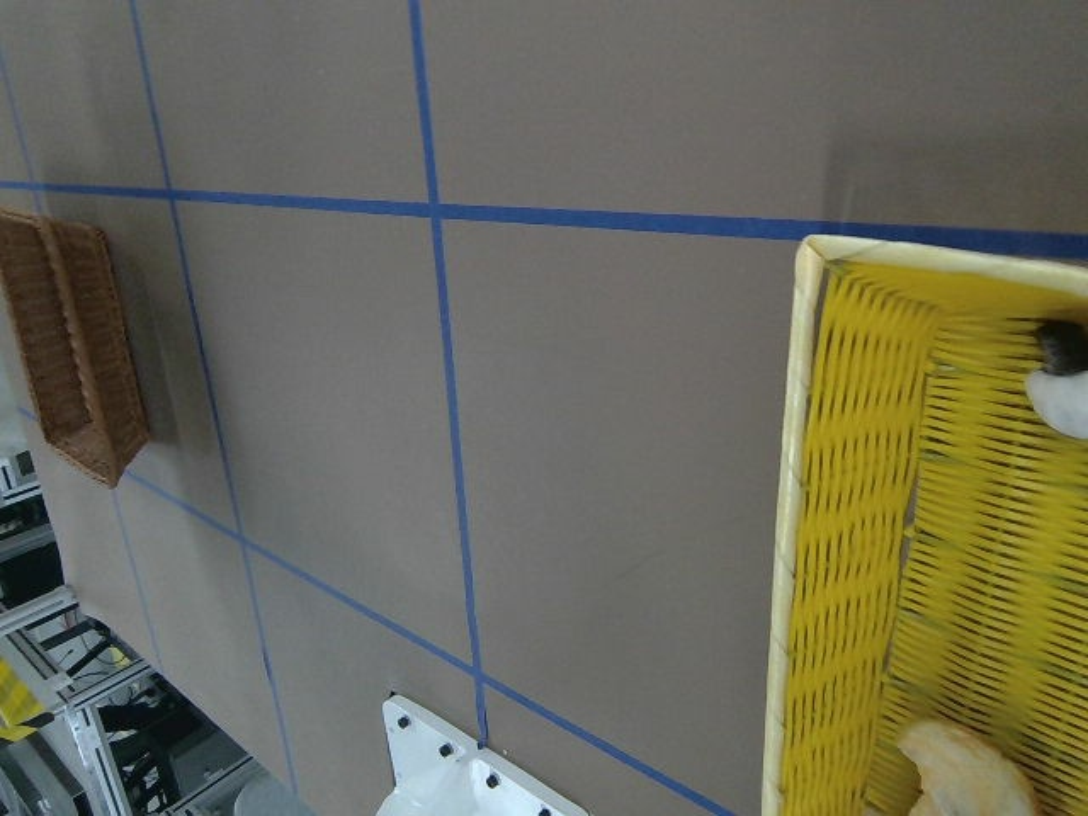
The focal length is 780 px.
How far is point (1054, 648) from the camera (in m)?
0.350
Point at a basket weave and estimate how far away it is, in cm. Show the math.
Pixel: (55, 262)
Edge pixels: (43, 217), (102, 481)
Span in pixels = √((102 − 43)² + (481 − 217)²) = 271 px
Real span ≈ 32.4 cm
Depth = focal length × real span ÷ span in pixels = 780 × 32.4 ÷ 271 = 93.3 cm
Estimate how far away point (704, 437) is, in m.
0.446
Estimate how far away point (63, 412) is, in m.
1.080
